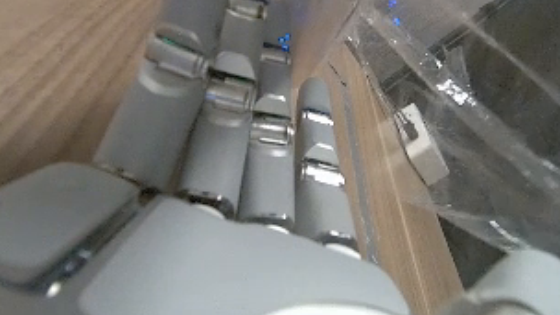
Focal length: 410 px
Does the camera see the surface at <30, 61> from a shorter distance than the surface at <472, 238>?
1: No 2: Yes
2: Yes

Is the surface at <69, 113> further back in the scene than the surface at <63, 0>?
1: Yes 2: No
2: No

Is the distance from the camera to the surface at <455, 251> smaller than the distance from the camera to the surface at <393, 242>?
1: No 2: Yes
1: No

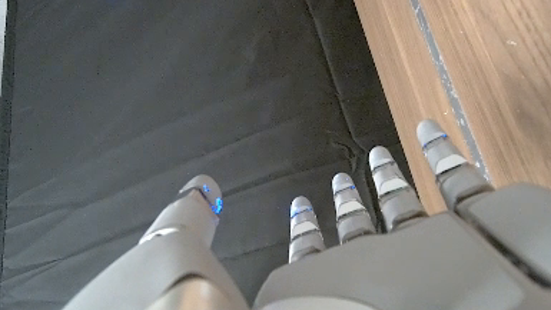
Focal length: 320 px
Is the surface at <245, 200> further back in the scene than the surface at <47, 89>?
1: No 2: Yes
1: No

Is the distance from the camera to the surface at <193, 10> smaller than the distance from the camera to the surface at <398, 130>?
1: Yes 2: No
2: No

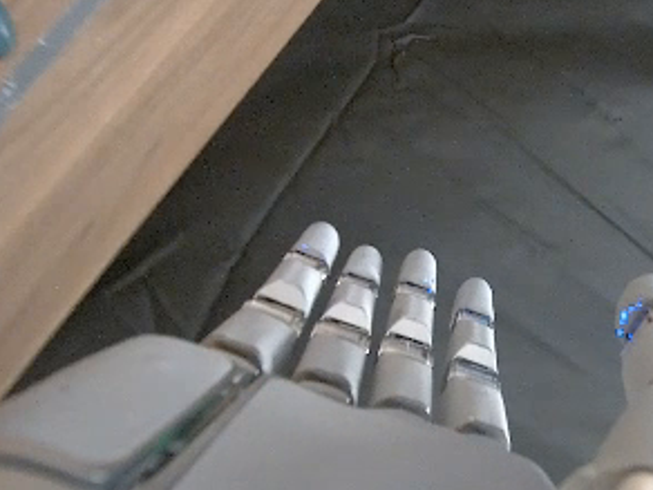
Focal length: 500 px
Is the surface at <365, 104> further back in the scene than the surface at <182, 99>?
1: Yes 2: No
1: Yes

